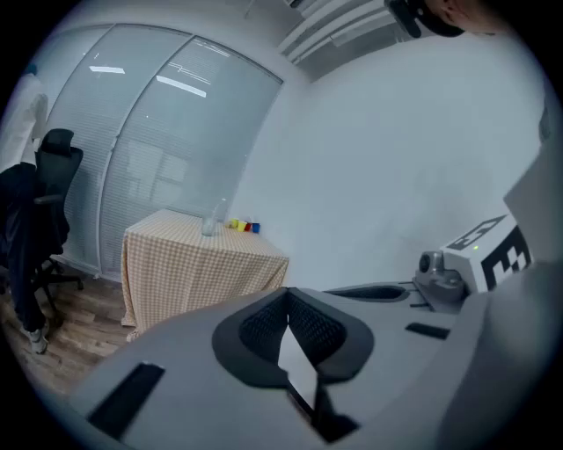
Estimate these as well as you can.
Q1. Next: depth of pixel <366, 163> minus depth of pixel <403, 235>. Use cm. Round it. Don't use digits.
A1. Twelve centimetres.

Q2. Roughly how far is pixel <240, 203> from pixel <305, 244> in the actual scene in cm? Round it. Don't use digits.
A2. Seventy-four centimetres.

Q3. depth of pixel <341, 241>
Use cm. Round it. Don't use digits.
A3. Fifty-five centimetres.

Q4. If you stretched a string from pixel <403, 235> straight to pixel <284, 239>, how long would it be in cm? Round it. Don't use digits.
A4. Sixty-four centimetres.

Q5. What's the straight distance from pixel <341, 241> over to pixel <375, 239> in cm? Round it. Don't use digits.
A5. Fourteen centimetres.

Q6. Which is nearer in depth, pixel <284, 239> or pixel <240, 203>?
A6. Pixel <284, 239>.

